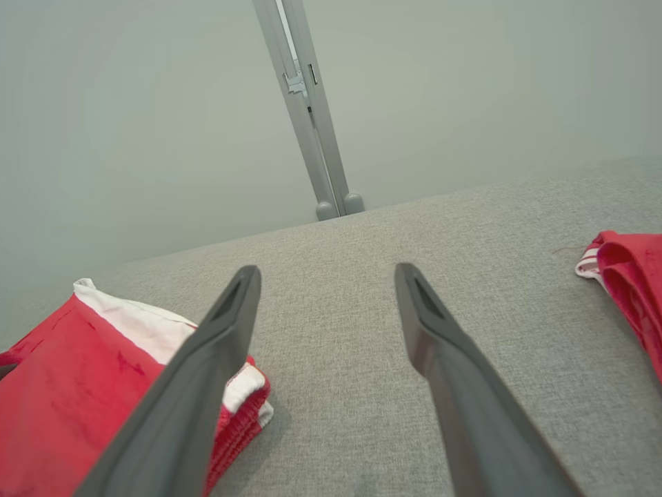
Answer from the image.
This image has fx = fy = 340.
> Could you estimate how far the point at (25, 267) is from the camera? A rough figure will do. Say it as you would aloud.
seventy-six centimetres
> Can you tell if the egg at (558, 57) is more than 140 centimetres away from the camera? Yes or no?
no egg visible
